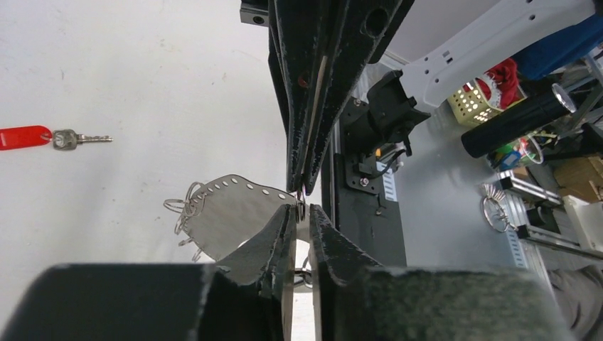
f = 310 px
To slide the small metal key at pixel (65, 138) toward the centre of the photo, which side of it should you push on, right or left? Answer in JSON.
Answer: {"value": "left"}
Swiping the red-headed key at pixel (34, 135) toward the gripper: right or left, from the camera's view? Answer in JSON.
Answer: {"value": "right"}
